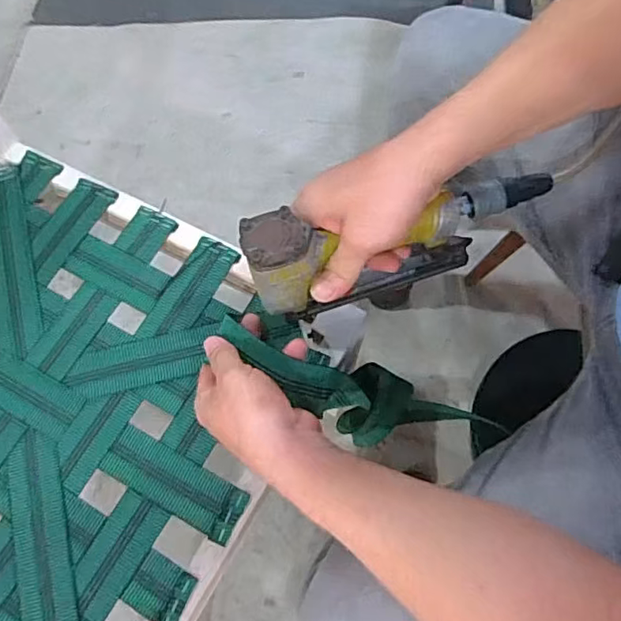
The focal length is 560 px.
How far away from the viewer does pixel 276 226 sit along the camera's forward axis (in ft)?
1.339

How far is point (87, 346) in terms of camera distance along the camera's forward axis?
533mm

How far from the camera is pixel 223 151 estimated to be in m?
1.128

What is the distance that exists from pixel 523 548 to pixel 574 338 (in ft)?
2.164

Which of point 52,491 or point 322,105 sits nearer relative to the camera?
point 52,491

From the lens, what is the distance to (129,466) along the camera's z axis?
0.492 m

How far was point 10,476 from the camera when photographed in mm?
491

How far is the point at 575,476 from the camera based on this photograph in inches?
16.13

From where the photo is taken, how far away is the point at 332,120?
114.1 centimetres

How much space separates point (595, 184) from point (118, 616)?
0.532 m

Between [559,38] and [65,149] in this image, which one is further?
[65,149]

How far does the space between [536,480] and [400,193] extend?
0.235m

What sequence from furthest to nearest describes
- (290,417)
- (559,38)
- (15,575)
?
1. (15,575)
2. (290,417)
3. (559,38)

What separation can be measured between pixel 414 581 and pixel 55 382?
36.2cm

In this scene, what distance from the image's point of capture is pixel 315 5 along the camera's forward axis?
48.40 inches

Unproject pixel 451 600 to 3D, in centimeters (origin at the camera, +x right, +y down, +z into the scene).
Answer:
(8.1, 16.7, 32.3)

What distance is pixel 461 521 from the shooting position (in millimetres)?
355

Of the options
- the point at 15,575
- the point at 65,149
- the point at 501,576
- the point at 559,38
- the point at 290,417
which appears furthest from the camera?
the point at 65,149

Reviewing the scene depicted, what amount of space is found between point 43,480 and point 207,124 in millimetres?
842

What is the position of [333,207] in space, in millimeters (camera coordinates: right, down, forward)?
(17, -75, 408)

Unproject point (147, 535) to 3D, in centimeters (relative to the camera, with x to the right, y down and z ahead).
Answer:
(-13.8, 19.0, 47.6)

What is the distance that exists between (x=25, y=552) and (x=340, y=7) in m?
1.203
